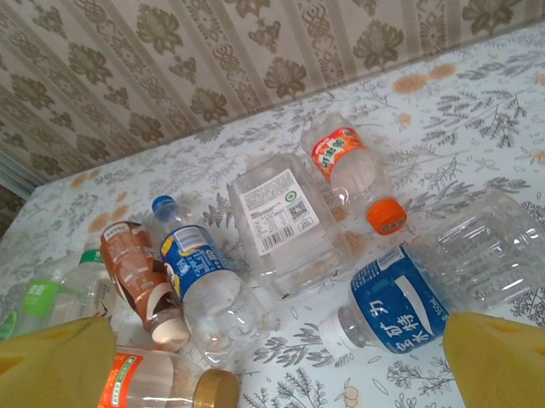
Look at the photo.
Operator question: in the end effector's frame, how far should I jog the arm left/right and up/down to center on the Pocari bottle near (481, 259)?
12.4 cm to the right; 4.3 cm down
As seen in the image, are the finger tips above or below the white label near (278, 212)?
below
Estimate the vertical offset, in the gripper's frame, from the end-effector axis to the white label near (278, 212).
6.7 cm down
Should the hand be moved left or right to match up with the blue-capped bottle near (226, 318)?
left
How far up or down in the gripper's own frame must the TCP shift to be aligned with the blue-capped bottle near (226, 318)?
12.2 cm down
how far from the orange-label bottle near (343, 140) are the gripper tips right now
25.8 cm
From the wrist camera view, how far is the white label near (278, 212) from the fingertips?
22.1 cm
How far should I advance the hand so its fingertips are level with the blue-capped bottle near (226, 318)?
13.1 cm
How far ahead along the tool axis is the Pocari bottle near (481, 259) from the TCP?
9.5 cm
